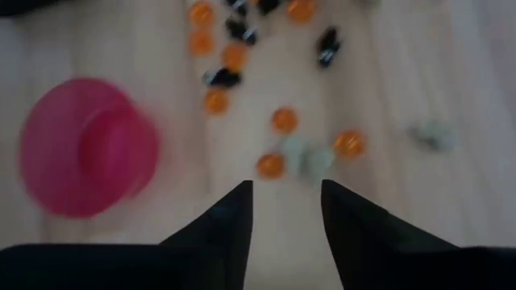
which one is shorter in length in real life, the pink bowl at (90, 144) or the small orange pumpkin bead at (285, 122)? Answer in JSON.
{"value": "small orange pumpkin bead"}
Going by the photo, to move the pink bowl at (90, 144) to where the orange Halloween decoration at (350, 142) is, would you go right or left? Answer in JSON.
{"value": "right"}
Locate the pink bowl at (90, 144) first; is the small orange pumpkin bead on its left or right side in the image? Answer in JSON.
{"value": "right"}
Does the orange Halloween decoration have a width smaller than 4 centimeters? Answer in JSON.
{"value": true}
